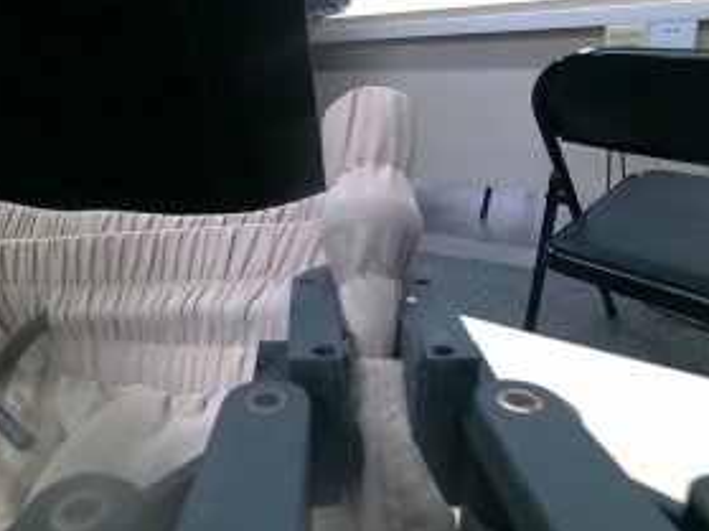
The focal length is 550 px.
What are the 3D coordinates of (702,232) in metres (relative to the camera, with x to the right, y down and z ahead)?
(0.593, -0.056, 0.987)

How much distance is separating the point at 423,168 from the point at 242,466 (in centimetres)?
179.4

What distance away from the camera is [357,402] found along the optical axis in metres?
0.09

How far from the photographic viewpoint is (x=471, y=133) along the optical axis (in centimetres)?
166.1

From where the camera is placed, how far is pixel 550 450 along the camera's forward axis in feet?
0.20

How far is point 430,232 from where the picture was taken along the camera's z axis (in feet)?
6.65

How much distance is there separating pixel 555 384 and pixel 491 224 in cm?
164.7

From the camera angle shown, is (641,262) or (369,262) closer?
(369,262)

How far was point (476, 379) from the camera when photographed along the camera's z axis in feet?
0.26

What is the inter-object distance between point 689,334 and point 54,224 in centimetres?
150.8

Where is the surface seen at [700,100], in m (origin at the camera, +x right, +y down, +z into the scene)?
(0.443, -0.212, 0.747)

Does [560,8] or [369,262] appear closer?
[369,262]

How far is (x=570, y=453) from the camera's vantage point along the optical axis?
0.203ft

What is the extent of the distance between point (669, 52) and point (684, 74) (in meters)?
0.04

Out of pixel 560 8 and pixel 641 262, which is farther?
pixel 560 8

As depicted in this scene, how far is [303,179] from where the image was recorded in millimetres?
1542

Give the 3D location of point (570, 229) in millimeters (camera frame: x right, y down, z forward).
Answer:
(399, -66, 1060)

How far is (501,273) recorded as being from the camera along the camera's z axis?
1751mm

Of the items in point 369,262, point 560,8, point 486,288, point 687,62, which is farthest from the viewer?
point 486,288

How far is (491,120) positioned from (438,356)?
164.0 centimetres

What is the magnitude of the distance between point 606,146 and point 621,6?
55.3 centimetres

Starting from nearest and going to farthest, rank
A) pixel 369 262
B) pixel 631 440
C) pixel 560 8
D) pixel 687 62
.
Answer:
pixel 369 262
pixel 631 440
pixel 687 62
pixel 560 8

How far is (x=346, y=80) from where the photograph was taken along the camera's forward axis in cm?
176.3
